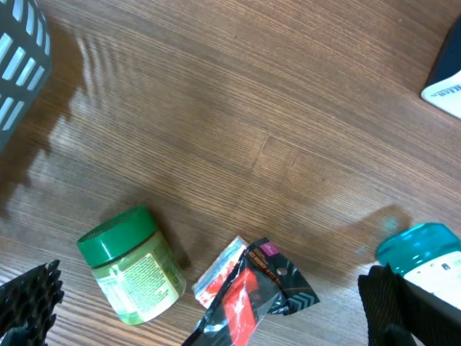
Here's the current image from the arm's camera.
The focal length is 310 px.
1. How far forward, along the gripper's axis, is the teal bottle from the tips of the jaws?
about 16.3 centimetres
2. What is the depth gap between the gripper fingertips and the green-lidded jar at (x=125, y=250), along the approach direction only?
about 12.2 centimetres
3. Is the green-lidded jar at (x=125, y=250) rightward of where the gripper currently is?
no
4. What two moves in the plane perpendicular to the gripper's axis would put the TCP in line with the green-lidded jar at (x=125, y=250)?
left: 6.5 centimetres, down: 8.9 centimetres
